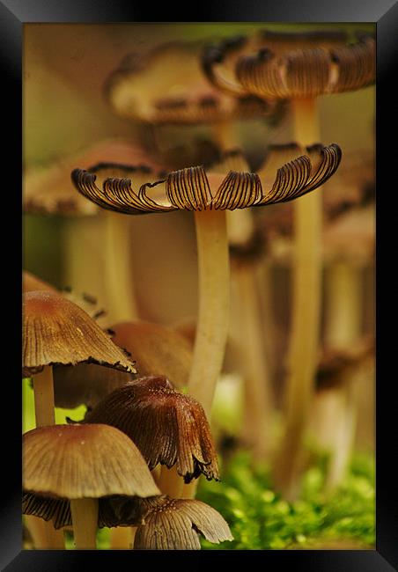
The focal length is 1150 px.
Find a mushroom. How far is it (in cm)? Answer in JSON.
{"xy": [302, 87], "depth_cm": 19.7}
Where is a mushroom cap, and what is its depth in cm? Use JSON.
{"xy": [217, 186], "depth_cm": 15.5}
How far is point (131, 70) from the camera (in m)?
0.250
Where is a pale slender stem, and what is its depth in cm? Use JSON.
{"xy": [302, 311], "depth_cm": 23.6}
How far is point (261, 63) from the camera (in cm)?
19.5
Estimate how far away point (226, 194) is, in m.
0.154
